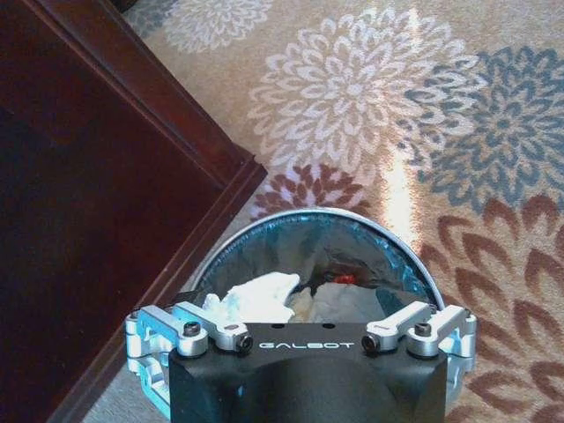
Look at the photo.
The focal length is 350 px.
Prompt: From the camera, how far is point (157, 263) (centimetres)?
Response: 56.6 centimetres or so.

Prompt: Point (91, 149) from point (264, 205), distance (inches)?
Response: About 12.0 inches apart.

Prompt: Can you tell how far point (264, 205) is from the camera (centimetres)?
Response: 64.0 centimetres.

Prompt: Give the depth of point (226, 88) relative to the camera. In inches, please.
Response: Around 30.9 inches.

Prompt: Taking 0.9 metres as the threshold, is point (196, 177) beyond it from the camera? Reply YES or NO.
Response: NO

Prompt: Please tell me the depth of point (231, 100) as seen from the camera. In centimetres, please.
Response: Close to 76.5 centimetres.

